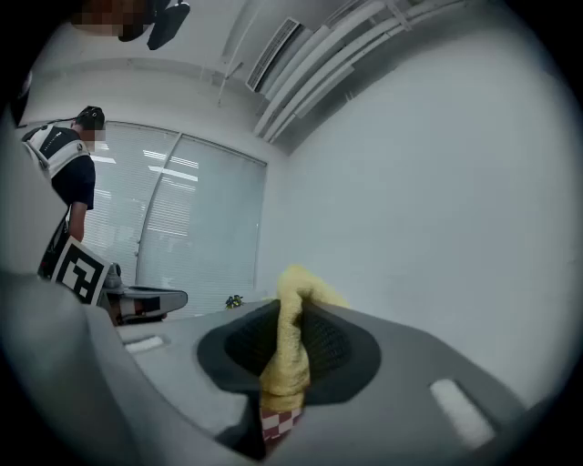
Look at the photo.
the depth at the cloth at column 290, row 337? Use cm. ~9.2 centimeters
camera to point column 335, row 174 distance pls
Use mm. ~1029 millimeters
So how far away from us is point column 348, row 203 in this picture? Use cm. ~89.9 centimeters
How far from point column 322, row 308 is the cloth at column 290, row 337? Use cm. ~3.6 centimeters
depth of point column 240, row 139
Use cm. ~138.2 centimeters
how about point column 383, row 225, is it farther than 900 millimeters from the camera No
